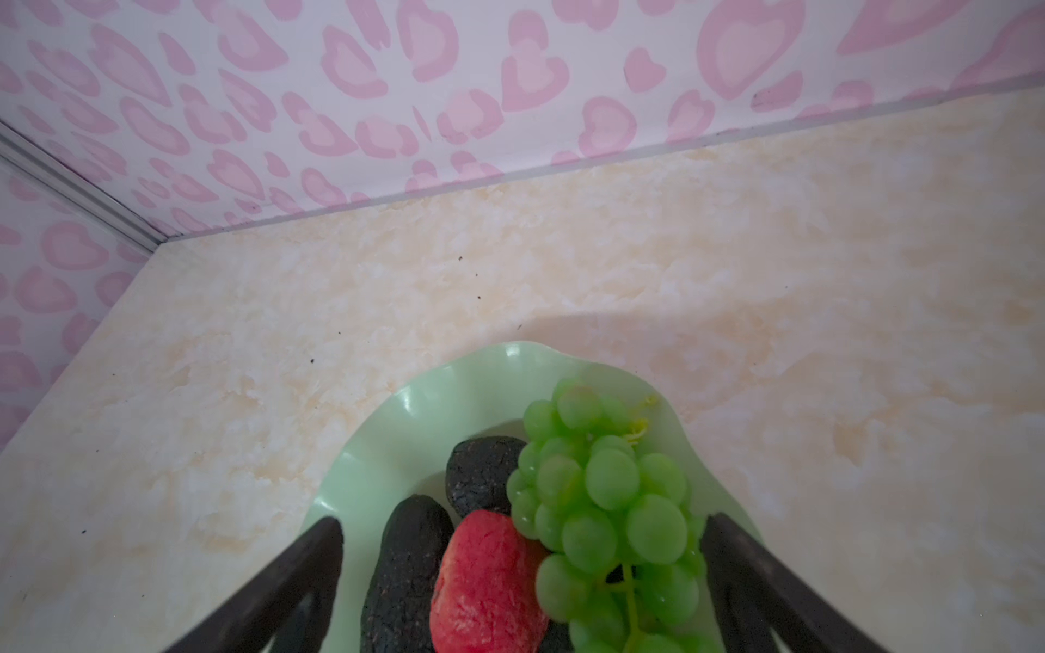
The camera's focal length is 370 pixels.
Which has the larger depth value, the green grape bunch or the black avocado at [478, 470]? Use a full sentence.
Of the green grape bunch and the black avocado at [478, 470], the one sitting further away is the black avocado.

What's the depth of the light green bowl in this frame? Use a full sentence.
The depth at the light green bowl is 8.8 inches.

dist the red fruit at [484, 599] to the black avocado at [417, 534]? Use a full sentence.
The Euclidean distance from the red fruit at [484, 599] to the black avocado at [417, 534] measures 2.6 inches.

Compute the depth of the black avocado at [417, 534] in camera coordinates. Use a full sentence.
Looking through the camera, the black avocado at [417, 534] is about 7.6 inches away.

